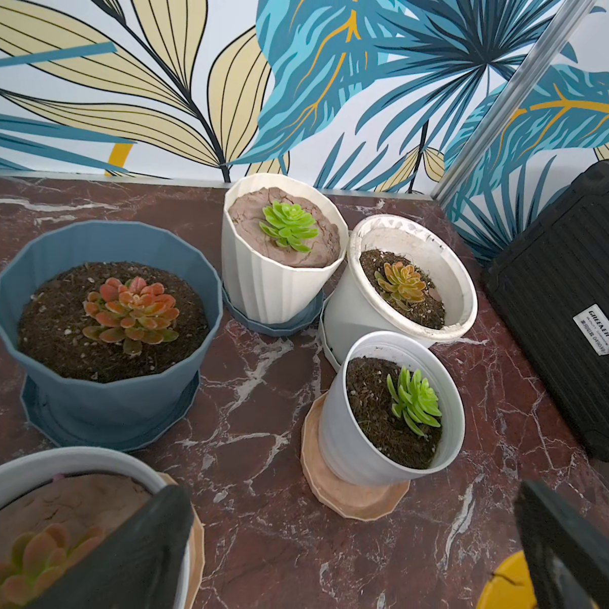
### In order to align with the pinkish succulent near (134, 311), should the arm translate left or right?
left

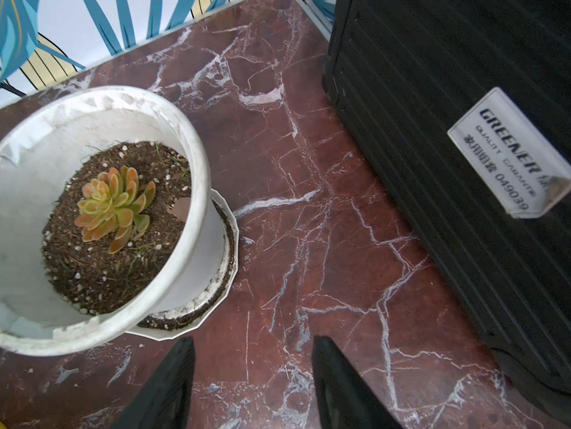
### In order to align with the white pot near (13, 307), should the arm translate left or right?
left

